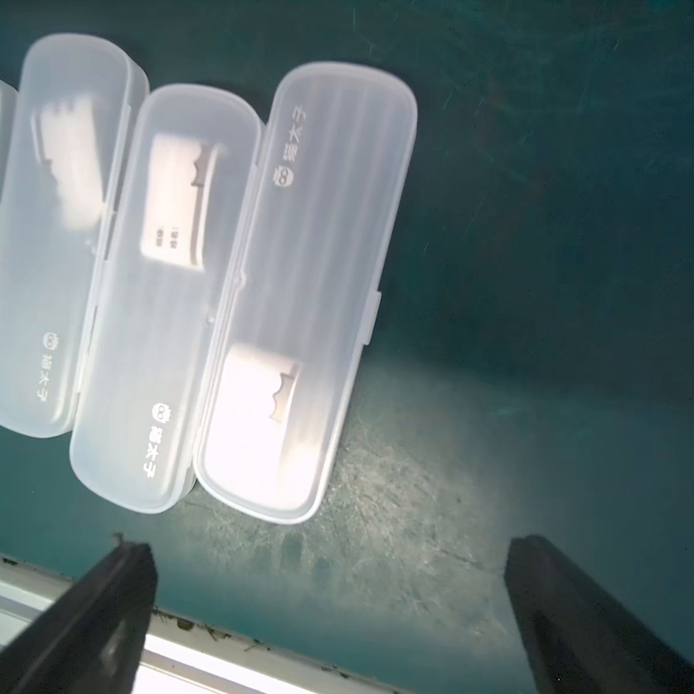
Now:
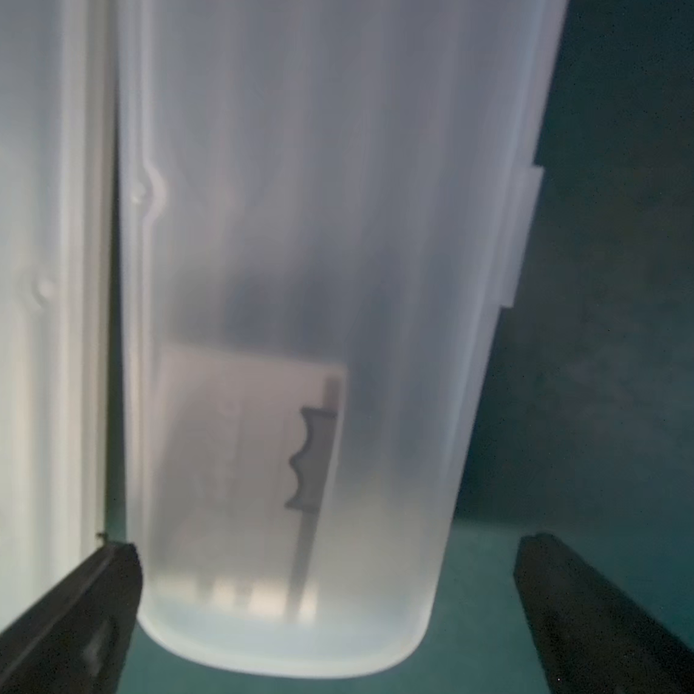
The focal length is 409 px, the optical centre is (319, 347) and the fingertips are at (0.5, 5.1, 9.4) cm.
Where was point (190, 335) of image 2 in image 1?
[245, 338]
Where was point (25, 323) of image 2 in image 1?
[201, 330]
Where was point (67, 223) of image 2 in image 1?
[223, 295]
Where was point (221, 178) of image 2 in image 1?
[267, 278]
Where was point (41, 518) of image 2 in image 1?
[188, 411]
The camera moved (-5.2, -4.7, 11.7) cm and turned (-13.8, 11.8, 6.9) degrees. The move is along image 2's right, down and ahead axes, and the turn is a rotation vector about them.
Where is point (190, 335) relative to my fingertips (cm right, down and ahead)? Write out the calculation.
Match in image 1: (245, 338)
Lens distortion: small
Corrected for the turn = (245, 338) rotated by (13.8, -11.8, -6.9) degrees = (142, 248)
Parallax in y = 248 - 335 = -87 px
Pixels from centre = 248 - 347 = -99 px
Depth = (focal length × move down - pixels from centre × move ahead) / parallax = (409 × (-4.7) - (-99) × 11.7) / (-87) = (-1922.3 - (-1158.3)) / (-87) = -764 / (-87) = 8.8 cm
Right of the camera = (x - centre x) × depth / focal length = (190 - 319) × 8.8 / 409 = -2.8 cm
Down from the camera = (y - centre y) × depth / focal length = (335 - 347) × 8.8 / 409 = -0.3 cm
Offset = (right, down, depth) - fingertips = (-2.8, -0.3, 8.8) - (0.5, 5.1, 9.4) = (-3.3, -5.4, -0.6) cm
Would the fingertips close on that exact spot? no
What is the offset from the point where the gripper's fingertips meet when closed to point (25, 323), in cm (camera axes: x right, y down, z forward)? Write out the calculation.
Match in image 1: (201, 330)
Lens distortion: small
Corrected for the turn = (201, 330) rotated by (13.8, -11.8, -6.9) degrees = (88, 244)
Parallax in y = 244 - 323 = -79 px
Pixels from centre = 244 - 347 = -103 px
Depth = (focal length × move down - pixels from centre × move ahead) / parallax = (409 × (-4.7) - (-103) × 11.7) / (-79) = (-1922.3 - (-1205.1)) / (-79) = -717.2 / (-79) = 9.1 cm
Right of the camera = (x - centre x) × depth / focal length = (25 - 319) × 9.1 / 409 = -6.5 cm
Down from the camera = (y - centre y) × depth / focal length = (323 - 347) × 9.1 / 409 = -0.5 cm
Offset = (right, down, depth) - fingertips = (-6.5, -0.5, 9.1) - (0.5, 5.1, 9.4) = (-7.0, -5.6, -0.3) cm
Would the fingertips close on that exact spot? no
